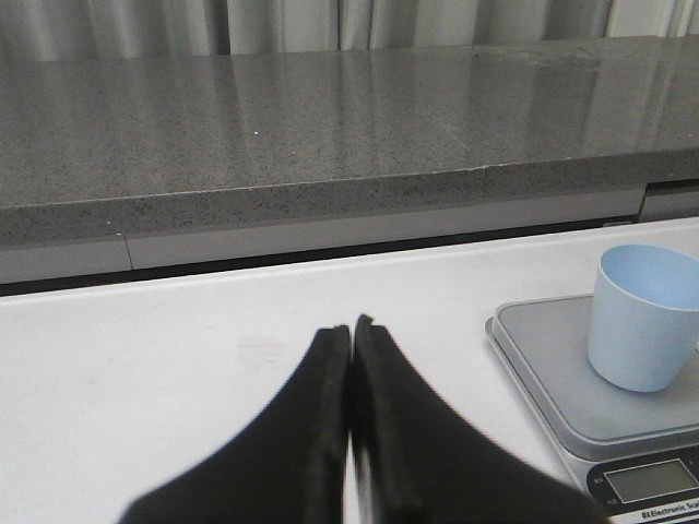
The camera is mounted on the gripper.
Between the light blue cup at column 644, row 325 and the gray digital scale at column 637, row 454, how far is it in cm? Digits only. 8.9
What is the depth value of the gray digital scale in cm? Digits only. 35.4
